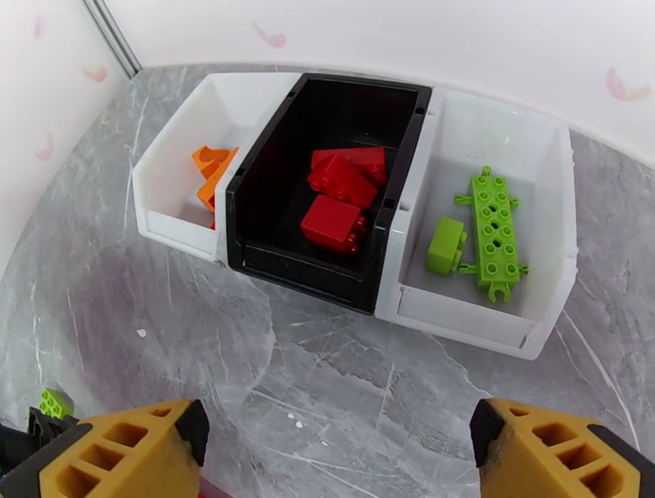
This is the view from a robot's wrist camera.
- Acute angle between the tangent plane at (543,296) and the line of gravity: 2 deg
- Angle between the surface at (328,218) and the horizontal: 1 deg
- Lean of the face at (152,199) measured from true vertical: 3 deg
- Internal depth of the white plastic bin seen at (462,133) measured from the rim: 7.5 centimeters
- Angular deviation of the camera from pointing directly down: 29 deg
